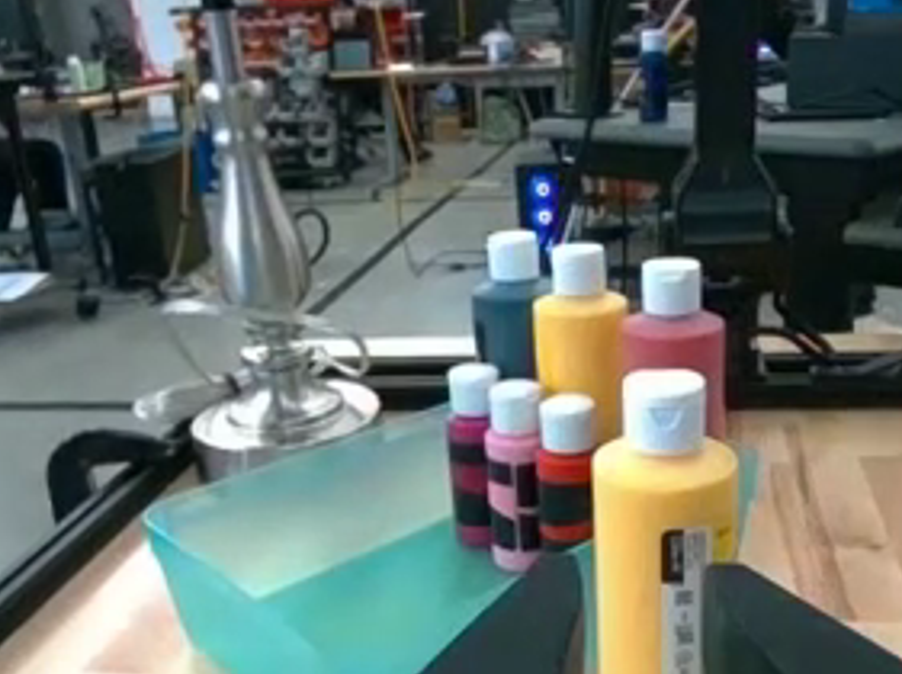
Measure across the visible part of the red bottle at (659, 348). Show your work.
Real size: about 4.6 cm
Edge pixels: (624, 348), (723, 348)
Apparent size = 723 - 624 = 99 px
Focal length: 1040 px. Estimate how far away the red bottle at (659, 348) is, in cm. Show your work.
Distance from the camera = focal length * real size / apparent size = 1040 * 4.6 / 99 = 48.3 cm
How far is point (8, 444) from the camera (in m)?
2.31
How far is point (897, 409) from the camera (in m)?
0.71
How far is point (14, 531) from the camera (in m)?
2.00
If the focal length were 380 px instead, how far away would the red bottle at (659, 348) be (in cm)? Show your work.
Distance from the camera = focal length * real size / apparent size = 380 * 4.6 / 99 = 17.7 cm
